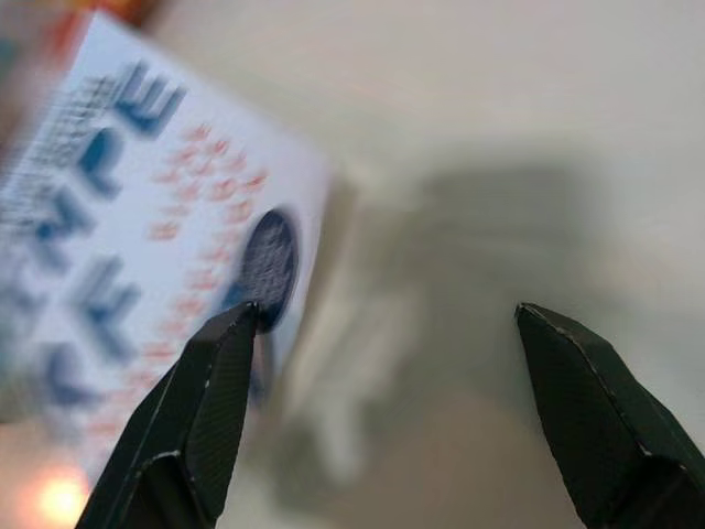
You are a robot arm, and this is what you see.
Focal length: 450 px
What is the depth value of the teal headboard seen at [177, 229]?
no teal headboard in view
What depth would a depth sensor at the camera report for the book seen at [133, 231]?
4.6 inches
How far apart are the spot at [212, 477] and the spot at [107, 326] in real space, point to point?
2.3 inches
